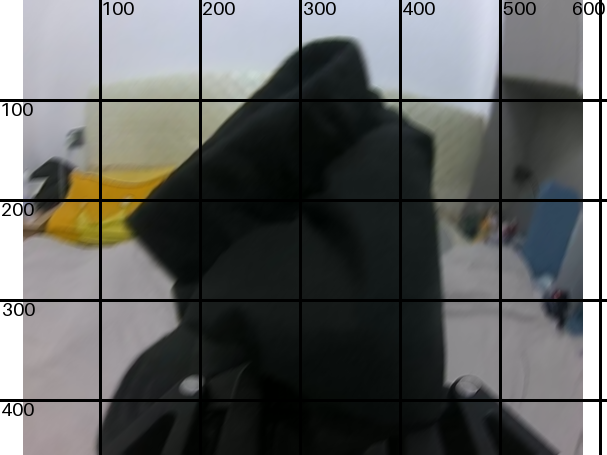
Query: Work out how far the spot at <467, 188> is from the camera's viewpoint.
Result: 107.9 centimeters
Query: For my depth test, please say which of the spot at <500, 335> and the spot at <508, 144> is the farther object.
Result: the spot at <508, 144>
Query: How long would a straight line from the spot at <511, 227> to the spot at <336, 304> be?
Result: 141.4 centimeters
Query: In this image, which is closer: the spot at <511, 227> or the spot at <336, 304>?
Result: the spot at <336, 304>
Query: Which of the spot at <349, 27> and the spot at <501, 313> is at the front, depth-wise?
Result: the spot at <501, 313>
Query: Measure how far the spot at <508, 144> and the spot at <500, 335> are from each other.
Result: 99.1 centimeters
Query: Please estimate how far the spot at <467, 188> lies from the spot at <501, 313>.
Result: 70.9 centimeters
